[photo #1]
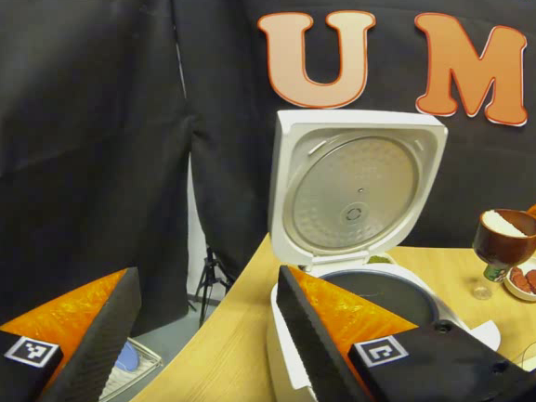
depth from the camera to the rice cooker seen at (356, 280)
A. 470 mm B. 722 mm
A

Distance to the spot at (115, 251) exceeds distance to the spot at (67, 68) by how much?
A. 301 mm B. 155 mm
A

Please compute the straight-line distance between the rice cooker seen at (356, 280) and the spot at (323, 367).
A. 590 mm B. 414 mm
B

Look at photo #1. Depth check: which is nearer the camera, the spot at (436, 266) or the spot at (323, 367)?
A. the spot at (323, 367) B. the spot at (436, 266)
A

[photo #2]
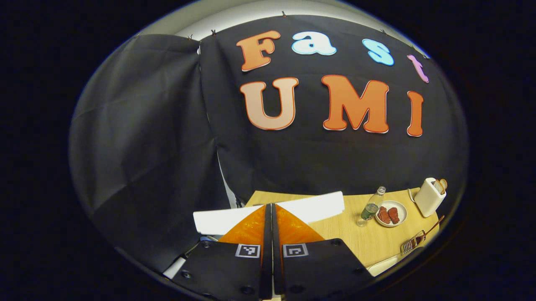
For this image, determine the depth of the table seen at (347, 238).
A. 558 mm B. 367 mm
B

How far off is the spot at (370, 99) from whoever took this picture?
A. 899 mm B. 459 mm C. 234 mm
B

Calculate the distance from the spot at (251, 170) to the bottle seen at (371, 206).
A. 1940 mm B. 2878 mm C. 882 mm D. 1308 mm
C

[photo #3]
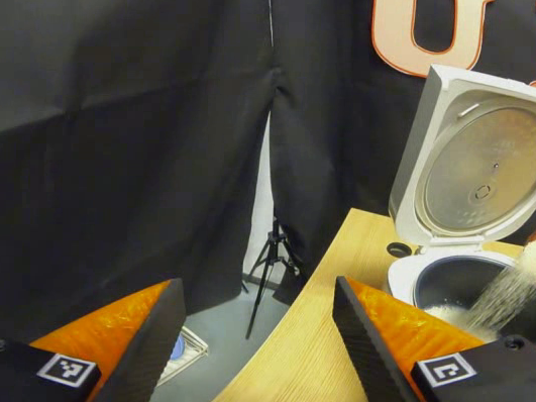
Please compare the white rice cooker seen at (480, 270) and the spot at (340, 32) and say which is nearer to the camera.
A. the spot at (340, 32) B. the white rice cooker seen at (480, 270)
B

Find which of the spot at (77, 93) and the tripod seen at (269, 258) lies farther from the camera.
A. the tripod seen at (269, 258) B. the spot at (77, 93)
A

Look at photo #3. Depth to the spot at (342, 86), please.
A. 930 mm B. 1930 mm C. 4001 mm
A

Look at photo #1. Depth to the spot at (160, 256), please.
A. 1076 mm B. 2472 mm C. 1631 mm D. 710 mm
A

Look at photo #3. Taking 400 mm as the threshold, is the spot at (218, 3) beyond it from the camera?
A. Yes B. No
A

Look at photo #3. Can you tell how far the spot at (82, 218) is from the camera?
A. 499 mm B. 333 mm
A

